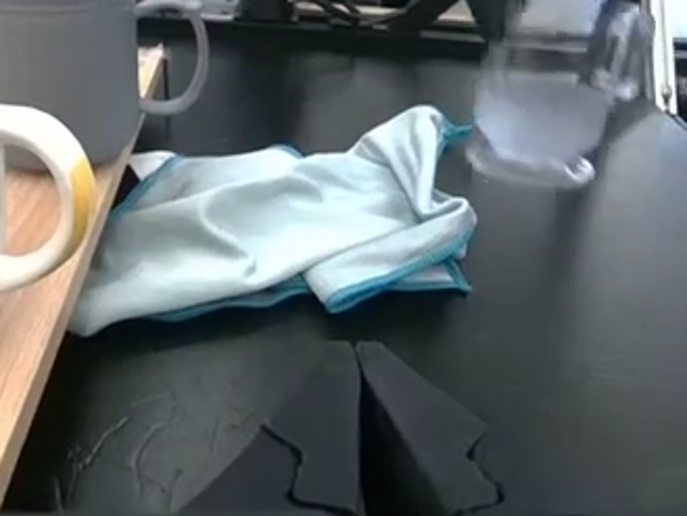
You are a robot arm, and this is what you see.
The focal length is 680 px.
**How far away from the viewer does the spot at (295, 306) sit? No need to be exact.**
About 34 cm from the camera.

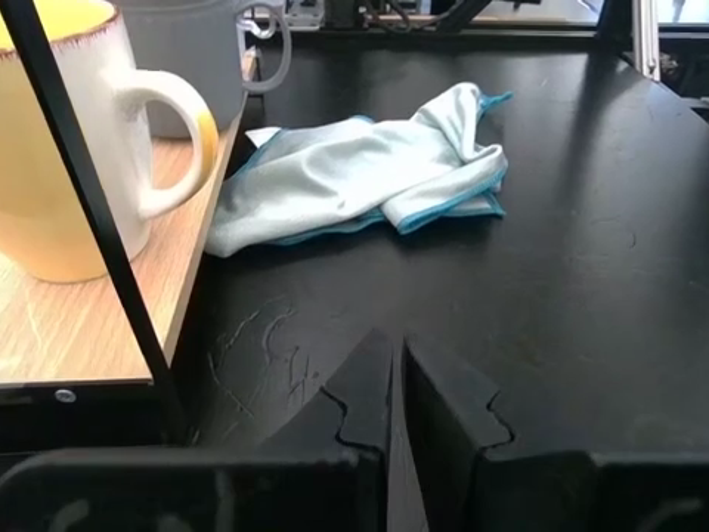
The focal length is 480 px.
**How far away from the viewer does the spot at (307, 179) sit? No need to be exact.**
About 32 cm from the camera.

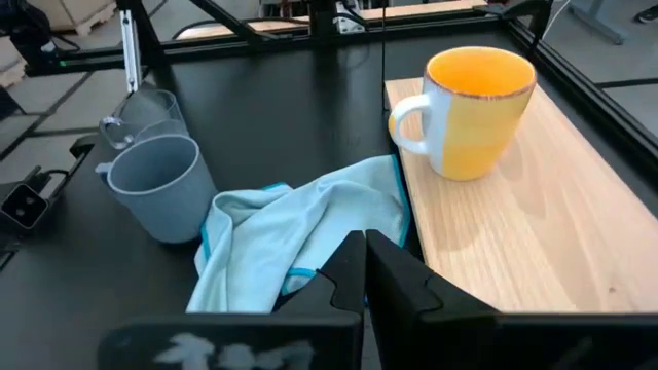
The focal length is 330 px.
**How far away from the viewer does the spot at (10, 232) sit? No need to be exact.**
About 37 cm from the camera.

